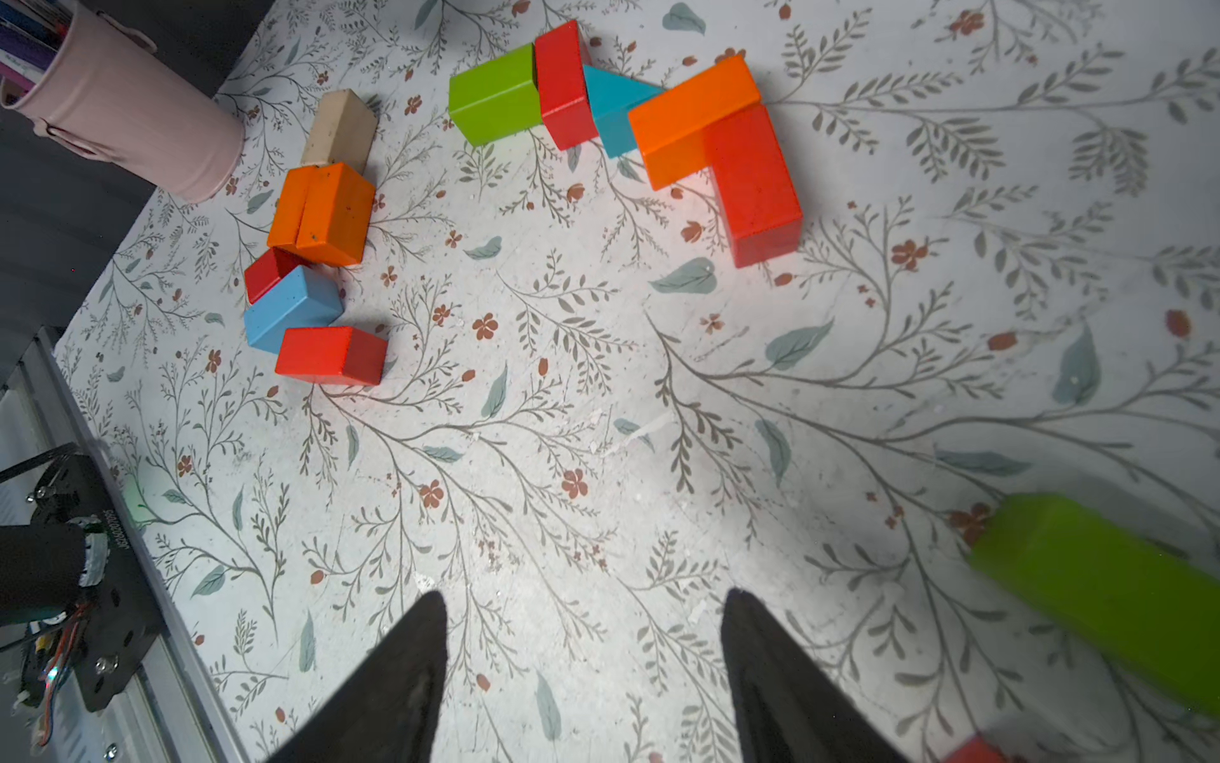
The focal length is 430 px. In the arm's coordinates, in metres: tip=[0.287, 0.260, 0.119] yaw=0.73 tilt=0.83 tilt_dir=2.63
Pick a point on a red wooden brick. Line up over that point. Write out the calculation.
Red wooden brick: pixel (337, 353)
Spot straight below the gripper: (672, 570)
Offset right in the picture ≈ -0.189 m
Offset up in the picture ≈ 0.106 m
Picture right, in the arm's axes = (cos(yaw), sin(yaw)) = (cos(0.73), sin(0.73)) = (0.745, 0.667)
Picture up, in the arm's axes = (-sin(yaw), cos(yaw)) = (-0.667, 0.745)
Move = offset right × picture right + offset up × picture up = -0.189 × (0.745, 0.667) + 0.106 × (-0.667, 0.745) = (-0.212, -0.047) m
Target = tip + move = (0.287, 0.260) + (-0.212, -0.047) = (0.075, 0.213) m
Distance to move = √((-0.212)² + (-0.047)²) = 0.217 m
Lined up before moving (within 0.02 m)? 0.217 ≥ 0.02, so no
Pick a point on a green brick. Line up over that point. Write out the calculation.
Green brick: pixel (493, 93)
Spot straight below the gripper: (672, 570)
Offset right in the picture ≈ -0.090 m
Offset up in the picture ≈ 0.250 m
Picture right, in the arm's axes = (cos(yaw), sin(yaw)) = (cos(0.73), sin(0.73)) = (0.745, 0.667)
Picture up, in the arm's axes = (-sin(yaw), cos(yaw)) = (-0.667, 0.745)
Move = offset right × picture right + offset up × picture up = -0.090 × (0.745, 0.667) + 0.250 × (-0.667, 0.745) = (-0.234, 0.126) m
Target = tip + move = (0.287, 0.260) + (-0.234, 0.126) = (0.053, 0.386) m
Distance to move = √((-0.234)² + 0.126²) = 0.266 m
Lined up before moving (within 0.02 m)? 0.266 ≥ 0.02, so no
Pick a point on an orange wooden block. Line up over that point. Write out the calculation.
Orange wooden block: pixel (671, 120)
Spot straight below the gripper: (672, 570)
Offset right in the picture ≈ 0.015 m
Offset up in the picture ≈ 0.197 m
Picture right, in the arm's axes = (cos(yaw), sin(yaw)) = (cos(0.73), sin(0.73)) = (0.745, 0.667)
Picture up, in the arm's axes = (-sin(yaw), cos(yaw)) = (-0.667, 0.745)
Move = offset right × picture right + offset up × picture up = 0.015 × (0.745, 0.667) + 0.197 × (-0.667, 0.745) = (-0.120, 0.157) m
Target = tip + move = (0.287, 0.260) + (-0.120, 0.157) = (0.167, 0.417) m
Distance to move = √((-0.120)² + 0.157²) = 0.198 m
Lined up before moving (within 0.02 m)? 0.198 ≥ 0.02, so no
